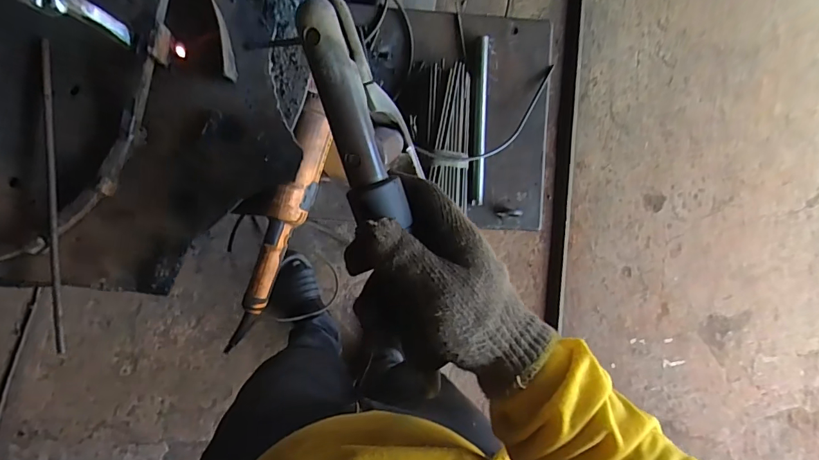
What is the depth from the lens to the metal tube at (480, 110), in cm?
68.4
